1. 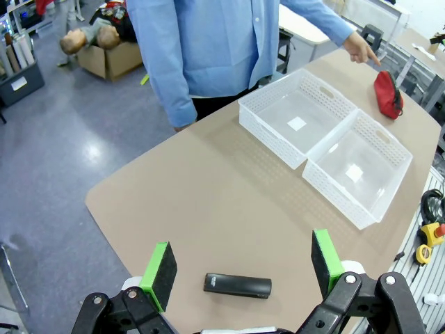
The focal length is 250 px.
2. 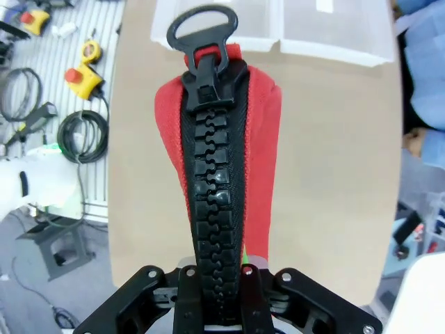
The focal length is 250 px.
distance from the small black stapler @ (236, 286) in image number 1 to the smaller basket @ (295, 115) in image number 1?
approximately 50.1 centimeters
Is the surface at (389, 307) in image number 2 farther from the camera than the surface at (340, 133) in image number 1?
yep
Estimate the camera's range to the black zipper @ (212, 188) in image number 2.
approximately 9.3 centimeters
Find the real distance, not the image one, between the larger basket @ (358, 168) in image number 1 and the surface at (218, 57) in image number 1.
approximately 47.7 centimeters
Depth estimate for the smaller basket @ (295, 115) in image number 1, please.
approximately 69.8 centimeters
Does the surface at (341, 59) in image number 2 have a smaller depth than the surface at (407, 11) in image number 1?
yep
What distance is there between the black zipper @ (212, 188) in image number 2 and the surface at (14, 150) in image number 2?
approximately 90.1 centimeters
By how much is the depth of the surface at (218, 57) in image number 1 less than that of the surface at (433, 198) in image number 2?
56.6 centimeters
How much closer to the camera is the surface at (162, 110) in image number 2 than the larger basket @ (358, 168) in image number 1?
49.9 centimeters
